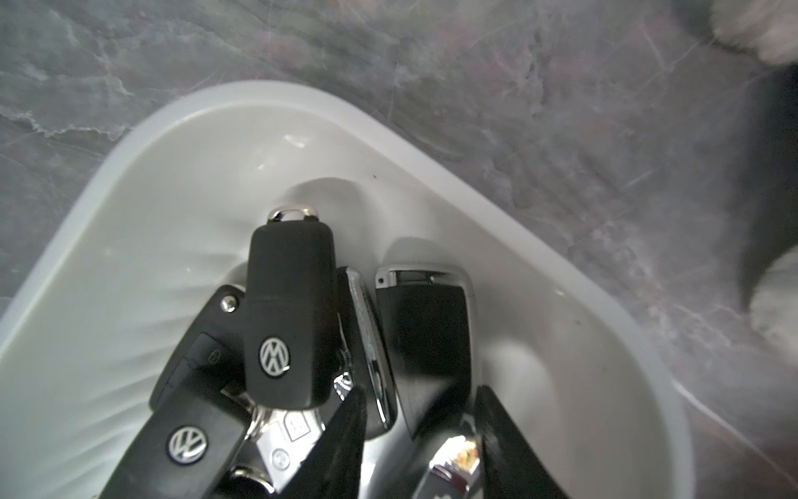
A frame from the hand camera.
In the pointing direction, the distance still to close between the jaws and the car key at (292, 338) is 0.5 inches.
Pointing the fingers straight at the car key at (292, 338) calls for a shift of 1.7 inches left and 0.6 inches up.
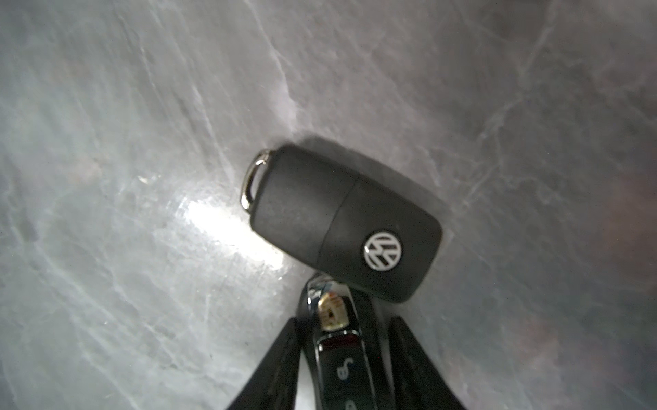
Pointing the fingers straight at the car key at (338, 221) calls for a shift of 0.0 inches right and 2.1 inches up.
